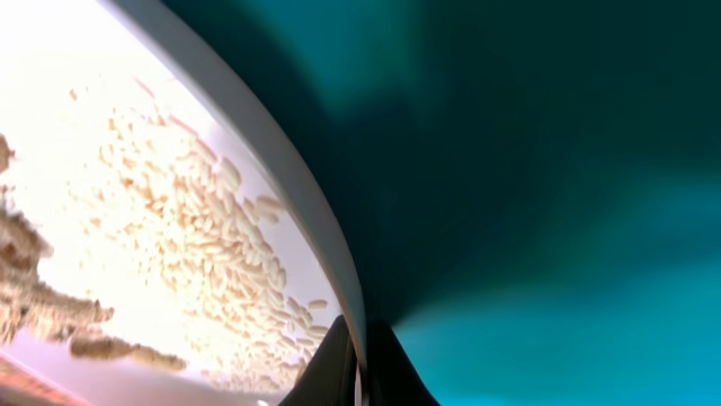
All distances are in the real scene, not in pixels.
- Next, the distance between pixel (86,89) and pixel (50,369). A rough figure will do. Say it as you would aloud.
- thirteen centimetres
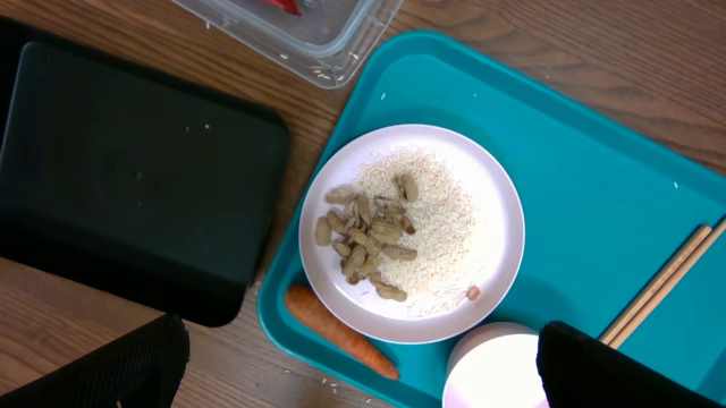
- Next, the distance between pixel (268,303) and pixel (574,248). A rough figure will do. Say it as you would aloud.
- twenty-seven centimetres
